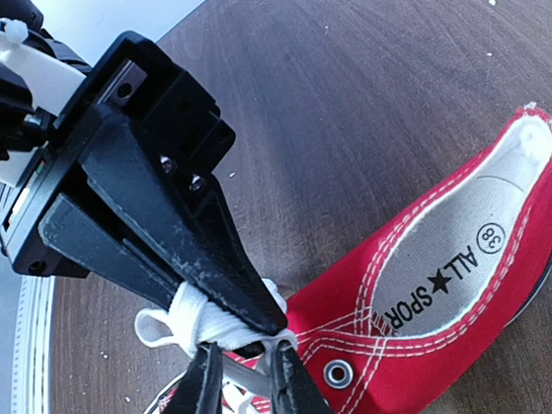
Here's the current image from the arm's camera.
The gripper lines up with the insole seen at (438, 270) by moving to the right.
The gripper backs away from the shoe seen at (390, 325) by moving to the left.
